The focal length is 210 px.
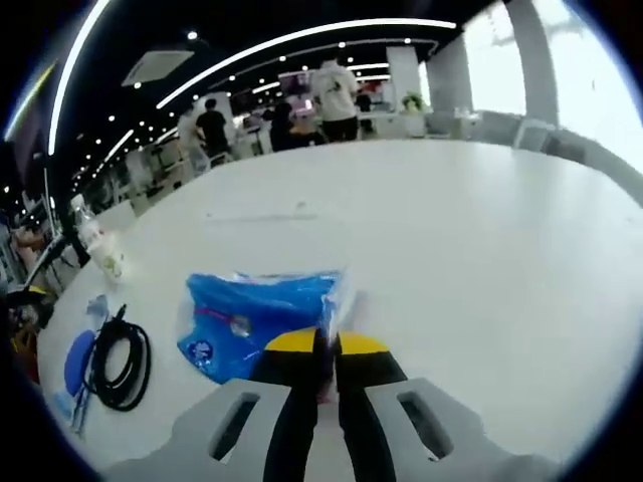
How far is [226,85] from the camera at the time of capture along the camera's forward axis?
3604 mm

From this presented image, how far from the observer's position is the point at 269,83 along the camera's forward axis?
388.8 cm

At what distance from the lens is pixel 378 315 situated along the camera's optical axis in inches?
5.56

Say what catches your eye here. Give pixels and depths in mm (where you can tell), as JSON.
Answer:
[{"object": "white worktop", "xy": [482, 251], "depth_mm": 169}, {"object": "coiled black cable", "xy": [116, 353]}]

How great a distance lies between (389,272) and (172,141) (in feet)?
17.015

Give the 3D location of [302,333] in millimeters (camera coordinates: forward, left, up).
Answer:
(98, 11, -48)

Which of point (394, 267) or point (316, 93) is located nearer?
point (394, 267)

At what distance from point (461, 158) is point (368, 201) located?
36.8 centimetres

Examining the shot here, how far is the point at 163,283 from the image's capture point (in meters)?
0.211

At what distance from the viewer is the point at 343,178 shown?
40.8cm

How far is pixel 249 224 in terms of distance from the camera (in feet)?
0.990

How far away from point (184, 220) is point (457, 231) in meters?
0.492

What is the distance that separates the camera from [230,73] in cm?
345.4

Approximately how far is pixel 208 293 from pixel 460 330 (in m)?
0.176

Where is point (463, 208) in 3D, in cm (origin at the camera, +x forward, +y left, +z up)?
(24.1, -18.5, 3.9)

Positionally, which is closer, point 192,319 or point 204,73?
point 192,319

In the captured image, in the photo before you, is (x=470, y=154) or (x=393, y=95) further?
(x=393, y=95)

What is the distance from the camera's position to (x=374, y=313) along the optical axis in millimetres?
143
